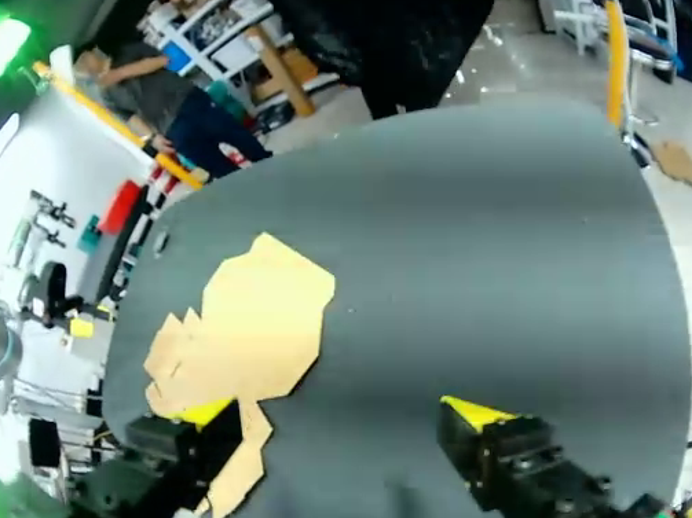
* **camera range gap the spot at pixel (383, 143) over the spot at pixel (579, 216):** 19.4 centimeters
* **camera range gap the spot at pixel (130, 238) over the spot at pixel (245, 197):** 65.1 centimeters
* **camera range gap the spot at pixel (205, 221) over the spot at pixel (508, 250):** 33.3 centimeters
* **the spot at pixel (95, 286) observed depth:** 105.0 centimeters
